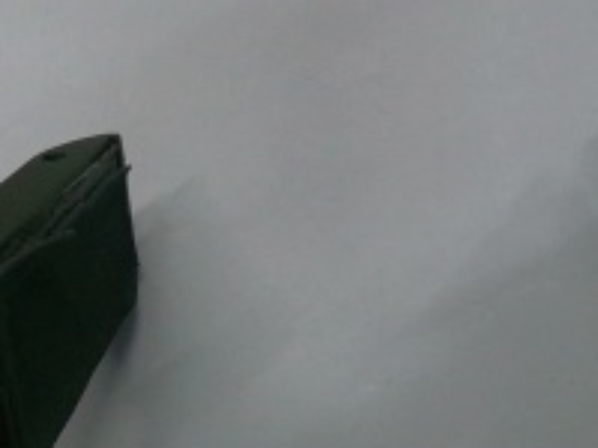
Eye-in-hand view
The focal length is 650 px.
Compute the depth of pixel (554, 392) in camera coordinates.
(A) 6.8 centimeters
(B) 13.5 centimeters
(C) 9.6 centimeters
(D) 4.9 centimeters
(C)
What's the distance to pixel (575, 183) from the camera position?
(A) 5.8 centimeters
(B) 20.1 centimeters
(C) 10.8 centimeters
(C)
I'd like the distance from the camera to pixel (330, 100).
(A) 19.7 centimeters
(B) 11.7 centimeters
(B)
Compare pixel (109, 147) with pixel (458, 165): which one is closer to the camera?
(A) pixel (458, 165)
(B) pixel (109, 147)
(B)
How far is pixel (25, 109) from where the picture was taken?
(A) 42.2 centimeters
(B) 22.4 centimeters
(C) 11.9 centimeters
(C)
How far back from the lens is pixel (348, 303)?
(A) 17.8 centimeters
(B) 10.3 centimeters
(B)
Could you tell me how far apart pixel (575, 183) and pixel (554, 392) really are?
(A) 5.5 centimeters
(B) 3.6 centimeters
(B)
